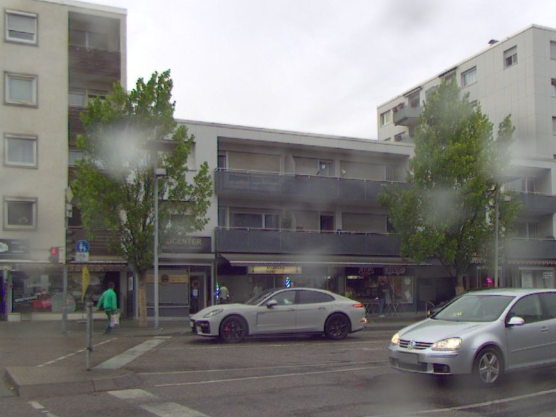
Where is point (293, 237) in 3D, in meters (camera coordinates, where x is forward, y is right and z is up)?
(31.78, 0.77, -1.44)

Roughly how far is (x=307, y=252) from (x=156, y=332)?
14.7m

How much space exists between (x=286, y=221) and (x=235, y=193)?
293cm

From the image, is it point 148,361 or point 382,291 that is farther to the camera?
point 382,291

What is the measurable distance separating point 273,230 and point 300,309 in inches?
567

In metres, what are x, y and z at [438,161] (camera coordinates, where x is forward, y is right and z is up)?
(28.51, 7.22, 2.03)

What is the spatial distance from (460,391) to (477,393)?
14.6 inches

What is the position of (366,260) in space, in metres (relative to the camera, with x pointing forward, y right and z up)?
(31.71, 4.47, -2.54)

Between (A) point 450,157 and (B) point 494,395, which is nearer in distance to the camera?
(B) point 494,395

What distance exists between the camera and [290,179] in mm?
32204

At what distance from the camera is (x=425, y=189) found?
28689mm

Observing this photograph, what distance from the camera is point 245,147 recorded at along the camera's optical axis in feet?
108

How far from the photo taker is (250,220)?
109ft

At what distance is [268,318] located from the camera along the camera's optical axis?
55.3ft

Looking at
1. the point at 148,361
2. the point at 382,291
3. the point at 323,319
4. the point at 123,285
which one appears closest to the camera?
the point at 148,361

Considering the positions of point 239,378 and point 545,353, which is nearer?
point 239,378

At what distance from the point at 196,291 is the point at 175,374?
2203 centimetres

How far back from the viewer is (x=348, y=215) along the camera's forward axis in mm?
35076

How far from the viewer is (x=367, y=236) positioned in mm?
33547

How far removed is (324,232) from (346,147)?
5.18m

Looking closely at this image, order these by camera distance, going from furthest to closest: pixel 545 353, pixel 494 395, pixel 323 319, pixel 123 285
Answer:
pixel 123 285 → pixel 323 319 → pixel 545 353 → pixel 494 395

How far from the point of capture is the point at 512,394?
8.67 m

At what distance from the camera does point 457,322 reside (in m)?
9.78
